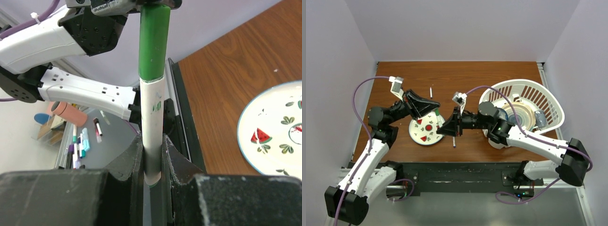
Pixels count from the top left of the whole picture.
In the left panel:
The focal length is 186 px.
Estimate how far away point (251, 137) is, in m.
0.367
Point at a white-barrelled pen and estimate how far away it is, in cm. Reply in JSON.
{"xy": [152, 117], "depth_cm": 10.0}
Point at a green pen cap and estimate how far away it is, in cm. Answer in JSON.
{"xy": [154, 44], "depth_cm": 7.8}
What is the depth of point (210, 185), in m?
0.033
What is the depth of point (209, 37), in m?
0.618
